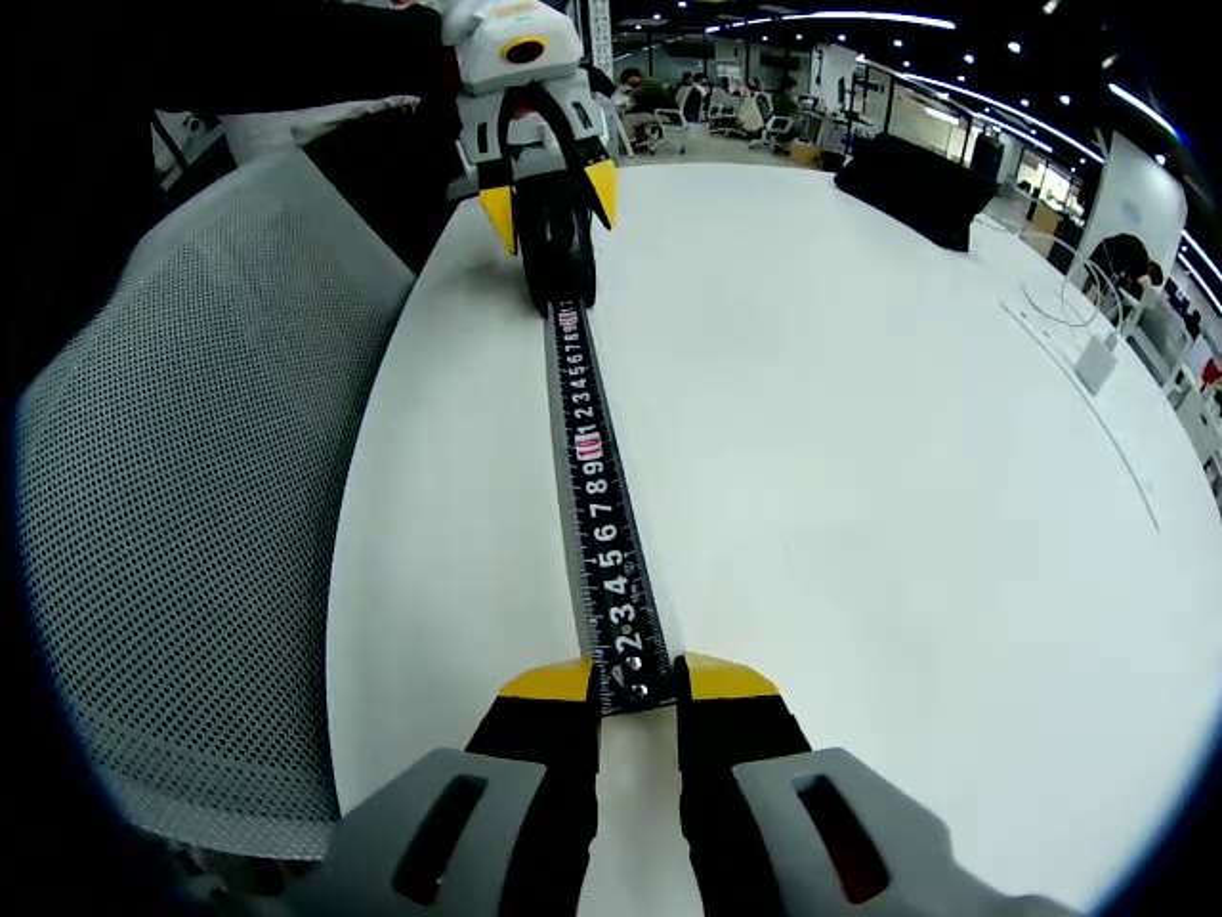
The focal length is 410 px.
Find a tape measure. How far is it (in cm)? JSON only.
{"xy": [608, 577], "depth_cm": 13.6}
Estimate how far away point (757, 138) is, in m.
3.207
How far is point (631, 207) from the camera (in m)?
0.367
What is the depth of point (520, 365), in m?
0.218
